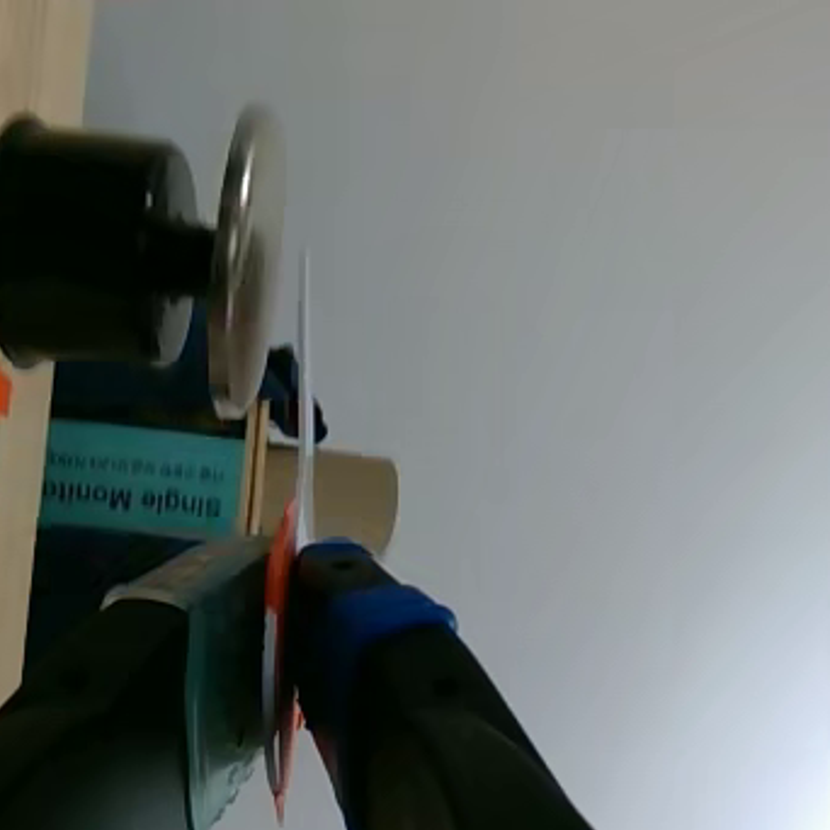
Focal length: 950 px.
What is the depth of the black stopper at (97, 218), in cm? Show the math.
Actual size ≈ 3.4 cm
Opposite edges: (97, 134), (97, 357)
Apparent size = 357 - 134 = 223 px
Distance from the camera = focal length · actual size / apparent size = 950 · 3.4 / 223 = 14.5 cm
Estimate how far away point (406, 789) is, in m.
0.086
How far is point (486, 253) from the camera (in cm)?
94.8
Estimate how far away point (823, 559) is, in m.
1.193
